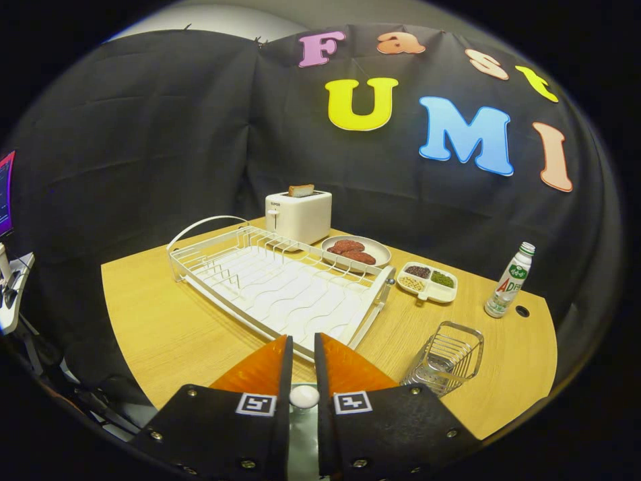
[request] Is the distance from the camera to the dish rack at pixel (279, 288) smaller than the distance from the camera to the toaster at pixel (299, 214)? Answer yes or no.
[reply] yes
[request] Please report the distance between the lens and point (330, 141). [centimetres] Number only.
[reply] 80.6
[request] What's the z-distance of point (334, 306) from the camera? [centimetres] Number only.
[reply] 39.4
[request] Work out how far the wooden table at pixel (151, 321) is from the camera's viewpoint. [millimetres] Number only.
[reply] 287
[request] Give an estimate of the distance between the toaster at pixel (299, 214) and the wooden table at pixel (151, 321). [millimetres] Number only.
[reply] 466
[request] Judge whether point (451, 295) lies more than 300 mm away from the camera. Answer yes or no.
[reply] yes
